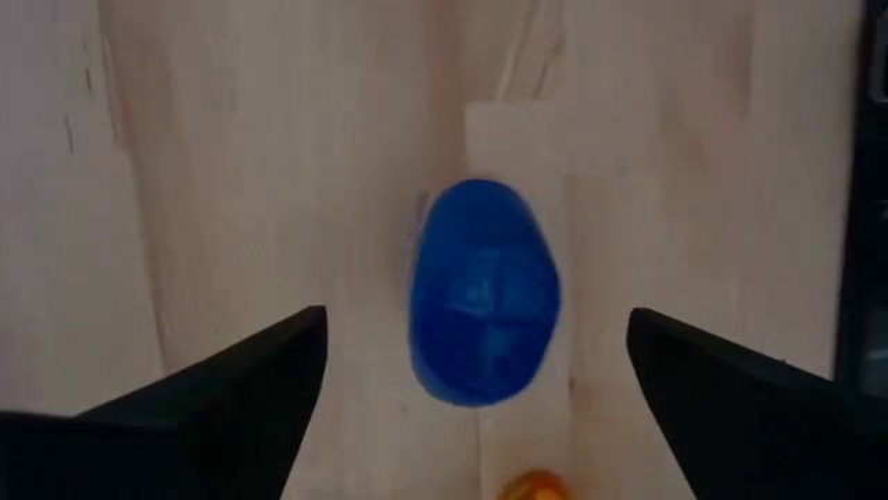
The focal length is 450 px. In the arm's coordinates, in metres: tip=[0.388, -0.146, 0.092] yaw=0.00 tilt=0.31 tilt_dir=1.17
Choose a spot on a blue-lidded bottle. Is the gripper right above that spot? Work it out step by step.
Blue-lidded bottle: at (484, 292)
Where the gripper would land: (485, 329)
Gap right in the image ≈ -0.001 m
Gap up in the image ≈ 0.009 m
Image right, in the arm's axes = (cos(yaw), sin(yaw)) = (cos(0.00), sin(0.00)) = (1.000, 0.000)
Image up, in the arm's axes = (-sin(yaw), cos(yaw)) = (0.000, 1.000)
Move = gap right × image right + gap up × image up = -0.001 × (1.000, 0.000) + 0.009 × (0.000, 1.000) = (-0.001, 0.009) m
Target = tip + move = (0.388, -0.146) + (-0.001, 0.009) = (0.387, -0.137) m
Distance to move = √((-0.001)² + 0.009²) = 0.009 m
Lined up (within 0.02 m)? 0.009 < 0.02, so yes
